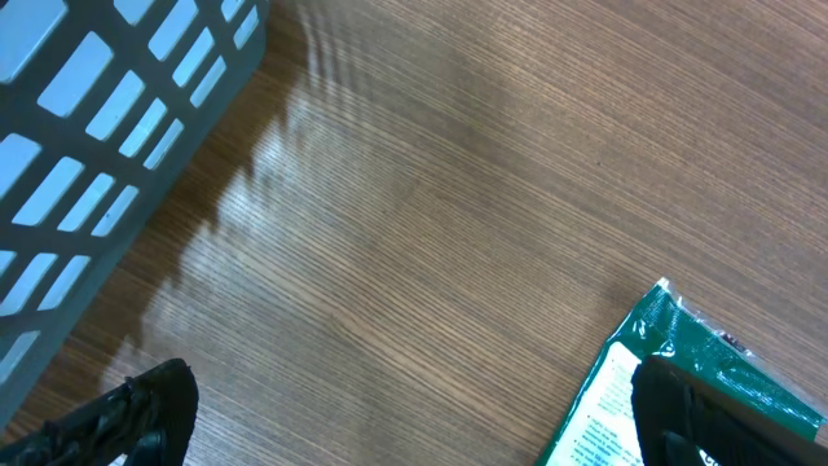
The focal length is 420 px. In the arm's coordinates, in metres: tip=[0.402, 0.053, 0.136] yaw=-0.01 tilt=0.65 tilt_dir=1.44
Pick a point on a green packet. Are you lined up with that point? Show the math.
Green packet: pixel (665, 329)
Where the gripper would land if it went straight down: (387, 339)
Error right in the picture ≈ 0.164 m
Error up in the picture ≈ 0.008 m
Picture right, in the arm's axes = (cos(yaw), sin(yaw)) = (cos(-0.01), sin(-0.01)) = (1.000, -0.010)
Picture up, in the arm's axes = (-sin(yaw), cos(yaw)) = (0.010, 1.000)
Move = error right · picture right + error up · picture up = 0.164 · (1.000, -0.010) + 0.008 · (0.010, 1.000) = (0.164, 0.006) m
New position = tip + move = (0.402, 0.053) + (0.164, 0.006) = (0.566, 0.059) m
Distance to move = √(0.164² + 0.006²) = 0.164 m
Lined up (within 0.02 m)? 0.164 ≥ 0.02, so no
